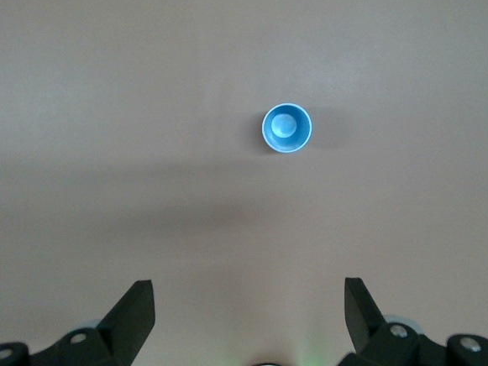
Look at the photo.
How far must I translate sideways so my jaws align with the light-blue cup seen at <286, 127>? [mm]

43 mm right

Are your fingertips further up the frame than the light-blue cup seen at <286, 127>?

no

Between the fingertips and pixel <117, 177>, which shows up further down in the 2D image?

the fingertips

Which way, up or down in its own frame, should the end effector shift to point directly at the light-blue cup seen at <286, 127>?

up

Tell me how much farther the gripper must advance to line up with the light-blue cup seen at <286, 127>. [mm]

about 423 mm

